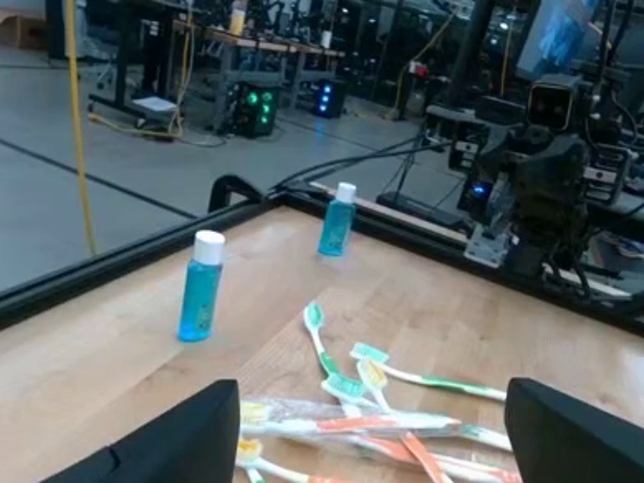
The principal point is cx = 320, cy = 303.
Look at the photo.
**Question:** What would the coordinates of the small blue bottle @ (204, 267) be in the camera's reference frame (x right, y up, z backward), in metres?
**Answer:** (-0.090, 0.029, -0.416)

